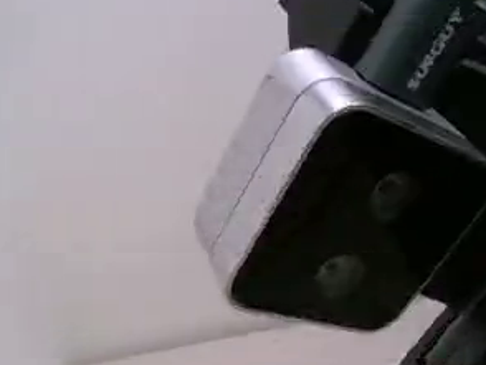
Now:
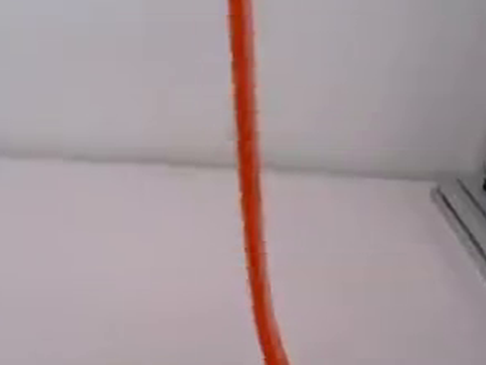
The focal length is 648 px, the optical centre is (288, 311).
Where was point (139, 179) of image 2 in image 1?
[260, 348]
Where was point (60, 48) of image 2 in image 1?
[172, 258]
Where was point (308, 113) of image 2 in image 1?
hidden
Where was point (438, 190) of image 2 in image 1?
out of view
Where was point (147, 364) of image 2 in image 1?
out of view
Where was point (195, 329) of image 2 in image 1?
out of view
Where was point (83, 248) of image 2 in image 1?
out of view
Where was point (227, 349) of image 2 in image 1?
out of view
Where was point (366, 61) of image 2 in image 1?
hidden
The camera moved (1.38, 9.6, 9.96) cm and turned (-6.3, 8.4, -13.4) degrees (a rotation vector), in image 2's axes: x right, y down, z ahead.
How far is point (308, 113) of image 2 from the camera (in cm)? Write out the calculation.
Same point in image 1: hidden, so can't triangulate
Depth by eye ≈ 86.3 cm
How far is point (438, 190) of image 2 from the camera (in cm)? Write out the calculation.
Same point in image 1: out of view, so can't triangulate
Depth by eye ≈ 85.6 cm
